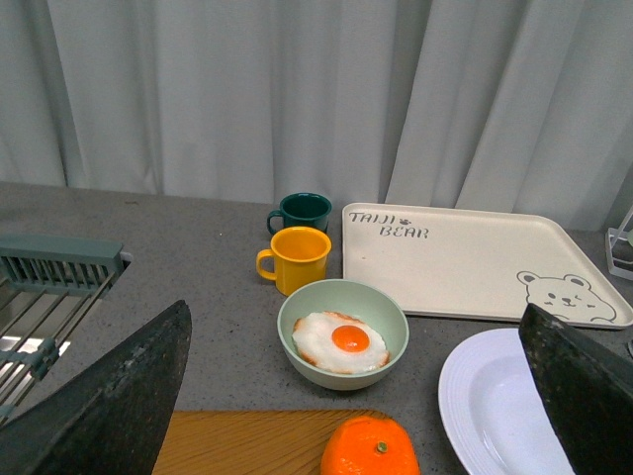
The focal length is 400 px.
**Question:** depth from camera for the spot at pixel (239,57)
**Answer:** 23.5 inches

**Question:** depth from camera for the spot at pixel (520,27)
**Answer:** 21.2 inches

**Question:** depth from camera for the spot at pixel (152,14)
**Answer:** 23.0 inches

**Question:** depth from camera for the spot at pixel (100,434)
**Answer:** 2.5 inches

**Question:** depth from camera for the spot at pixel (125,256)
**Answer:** 23.4 inches

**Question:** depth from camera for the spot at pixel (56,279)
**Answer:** 24.3 inches

